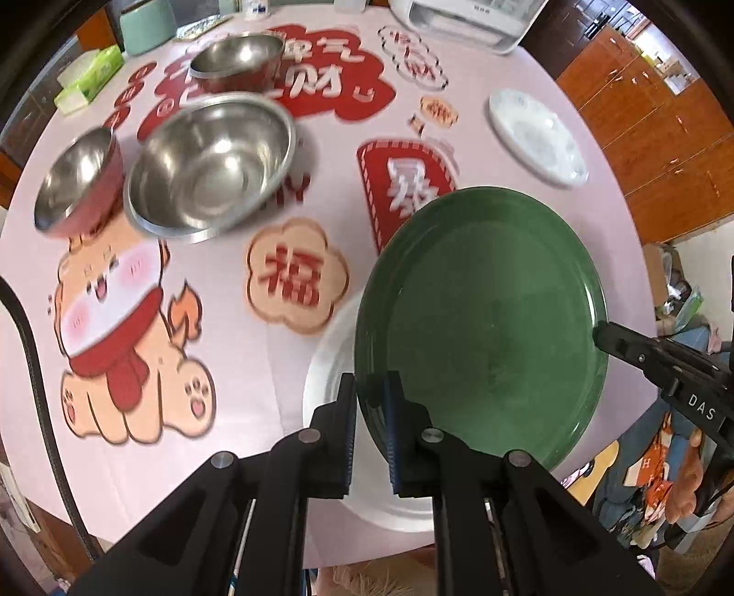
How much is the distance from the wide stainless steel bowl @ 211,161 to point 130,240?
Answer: About 11.3 cm
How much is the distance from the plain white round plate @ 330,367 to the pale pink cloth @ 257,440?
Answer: About 8.4 cm
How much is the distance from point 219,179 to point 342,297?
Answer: About 16.6 cm
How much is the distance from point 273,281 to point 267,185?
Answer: About 7.5 cm
